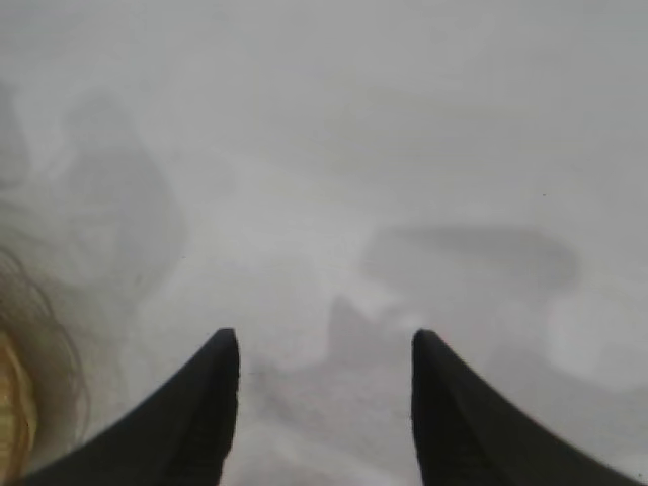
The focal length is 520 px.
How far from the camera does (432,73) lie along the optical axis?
0.23 meters

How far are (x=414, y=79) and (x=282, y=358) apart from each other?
137 mm

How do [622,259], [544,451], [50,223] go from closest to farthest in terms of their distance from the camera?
[544,451] → [622,259] → [50,223]

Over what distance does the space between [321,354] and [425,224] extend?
0.07 meters

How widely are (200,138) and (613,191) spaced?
18.5 centimetres

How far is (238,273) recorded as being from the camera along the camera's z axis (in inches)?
9.47

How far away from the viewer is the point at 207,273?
0.803 ft

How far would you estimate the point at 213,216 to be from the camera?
0.25 m

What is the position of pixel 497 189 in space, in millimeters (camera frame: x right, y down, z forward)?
(70, -17, 215)

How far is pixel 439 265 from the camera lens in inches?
8.53

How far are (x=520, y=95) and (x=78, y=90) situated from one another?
22.7 centimetres

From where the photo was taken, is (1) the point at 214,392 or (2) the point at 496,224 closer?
(1) the point at 214,392

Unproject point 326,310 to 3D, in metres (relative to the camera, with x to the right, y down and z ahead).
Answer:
(0.000, 0.034, 0.227)

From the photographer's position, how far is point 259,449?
225mm

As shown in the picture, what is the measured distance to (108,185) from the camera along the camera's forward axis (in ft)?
0.88

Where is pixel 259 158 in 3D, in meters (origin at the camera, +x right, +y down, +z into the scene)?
(-0.032, -0.035, 0.248)

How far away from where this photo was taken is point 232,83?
0.850 ft

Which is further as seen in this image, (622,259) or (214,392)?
(622,259)

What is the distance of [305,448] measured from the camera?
0.720 ft

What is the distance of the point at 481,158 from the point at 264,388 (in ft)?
0.45

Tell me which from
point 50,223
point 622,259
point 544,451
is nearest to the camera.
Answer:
point 544,451

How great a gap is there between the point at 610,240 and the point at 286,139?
14.3 centimetres
